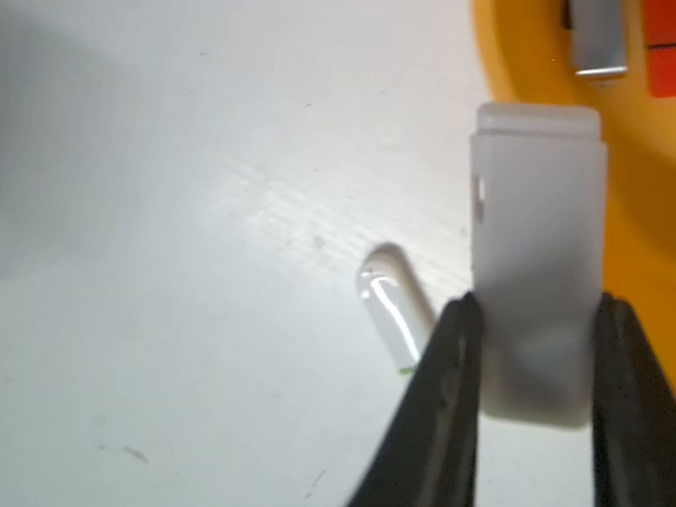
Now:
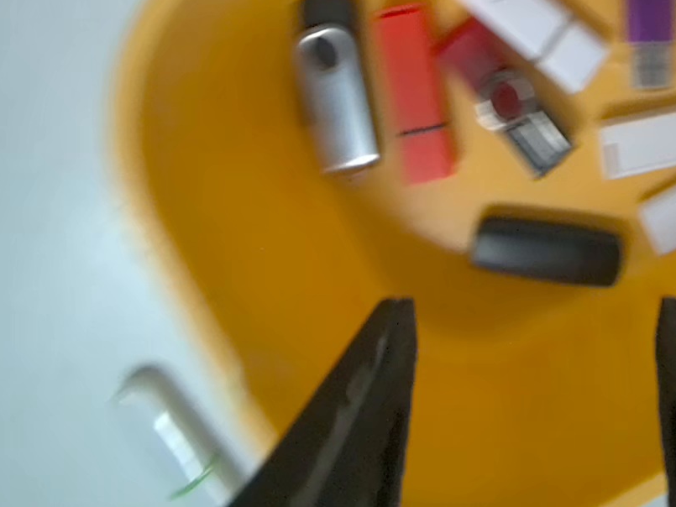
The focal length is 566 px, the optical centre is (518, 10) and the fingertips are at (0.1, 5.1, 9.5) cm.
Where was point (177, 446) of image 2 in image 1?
[407, 327]
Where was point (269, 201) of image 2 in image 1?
[547, 84]
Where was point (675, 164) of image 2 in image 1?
out of view
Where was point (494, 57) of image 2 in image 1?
out of view
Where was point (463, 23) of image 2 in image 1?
out of view
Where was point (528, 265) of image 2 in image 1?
out of view
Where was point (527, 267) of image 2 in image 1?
out of view
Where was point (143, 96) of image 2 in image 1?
out of view
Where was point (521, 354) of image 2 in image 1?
out of view
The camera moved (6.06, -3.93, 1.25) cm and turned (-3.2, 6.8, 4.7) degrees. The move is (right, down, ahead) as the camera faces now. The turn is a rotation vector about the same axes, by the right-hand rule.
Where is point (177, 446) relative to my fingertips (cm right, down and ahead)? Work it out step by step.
Match in image 1: (407, 327)
Lens distortion: small
With the camera's turn undone = (407, 327) rotated by (3.2, -6.8, -4.7) degrees = (365, 305)
Parallax in x = 365 - 177 = 188 px
Pixels from centre = 365 - 518 = -153 px
Depth = (focal length × move right - pixels from centre × move ahead) / parallax = (566 × 6.06 - (-153) × 1.25) / 188 = (3429.96 - (-191.25)) / 188 = 3621.21 / 188 = 19.3 cm
Right of the camera ≈ -11.7 cm
Down from the camera ≈ 13.9 cm
From the fingertips = (right, down, depth) - fingertips = (-11.7, 13.9, 19.3) - (0.1, 5.1, 9.5) = (-11.8, 8.8, 9.8) cm
Between the fingers? no
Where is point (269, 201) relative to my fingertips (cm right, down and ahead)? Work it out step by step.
Match in image 1: (547, 84)
Lens distortion: small
With the camera's turn undone = (547, 84) rotated by (3.2, -6.8, -4.7) degrees = (484, 52)
Parallax in x = 484 - 269 = 215 px
Pixels from centre = 484 - 518 = -34 px
Depth = (focal length × move right - pixels from centre × move ahead) / parallax = (566 × 6.06 - (-34) × 1.25) / 215 = (3429.96 - (-42.5)) / 215 = 3472.46 / 215 = 16.2 cm
Right of the camera ≈ -7.1 cm
Down from the camera ≈ 5.1 cm
From the fingertips = (right, down, depth) - fingertips = (-7.1, 5.1, 16.2) - (0.1, 5.1, 9.5) = (-7.2, 0.0, 6.7) cm
Between the fingers? no
